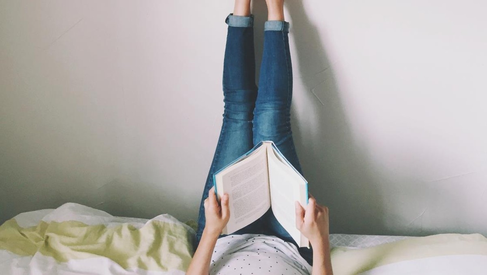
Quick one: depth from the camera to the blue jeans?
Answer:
It's 2.70 metres away.
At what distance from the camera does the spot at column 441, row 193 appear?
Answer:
It's roughly 2.91 metres from the lens.
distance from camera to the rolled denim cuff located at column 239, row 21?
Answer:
The camera is 2.59 metres from the rolled denim cuff located at column 239, row 21.
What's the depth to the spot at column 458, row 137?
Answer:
That's 2.79 metres.
